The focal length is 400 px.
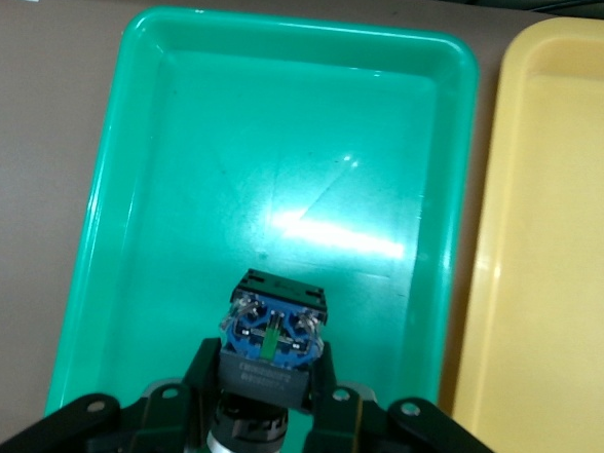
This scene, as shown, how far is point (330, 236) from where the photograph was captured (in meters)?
0.28

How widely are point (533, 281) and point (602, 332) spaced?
0.175ft

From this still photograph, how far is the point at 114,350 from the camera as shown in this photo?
0.29 m

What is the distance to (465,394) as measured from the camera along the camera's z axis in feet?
0.80

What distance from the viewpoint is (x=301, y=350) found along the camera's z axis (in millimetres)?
134

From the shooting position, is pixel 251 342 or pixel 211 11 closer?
pixel 251 342

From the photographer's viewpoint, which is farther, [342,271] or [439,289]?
[342,271]

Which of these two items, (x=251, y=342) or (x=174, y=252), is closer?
(x=251, y=342)

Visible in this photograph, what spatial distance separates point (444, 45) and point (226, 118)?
0.525 ft

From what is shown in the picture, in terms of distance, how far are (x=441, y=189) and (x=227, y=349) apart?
19.0cm

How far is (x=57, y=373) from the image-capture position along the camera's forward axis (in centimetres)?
26.5

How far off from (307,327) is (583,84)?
0.28 metres

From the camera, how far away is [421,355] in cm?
25.7

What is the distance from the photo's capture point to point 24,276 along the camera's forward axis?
29.8cm

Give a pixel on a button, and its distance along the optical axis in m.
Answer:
(270,340), 0.134 m

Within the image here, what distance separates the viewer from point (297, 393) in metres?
0.13

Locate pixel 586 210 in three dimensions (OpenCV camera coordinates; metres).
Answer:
(0.194, -0.011, 0.272)

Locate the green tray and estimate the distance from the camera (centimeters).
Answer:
(167, 177), 29.6 centimeters

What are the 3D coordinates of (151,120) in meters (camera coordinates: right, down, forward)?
(-0.115, -0.081, 0.300)
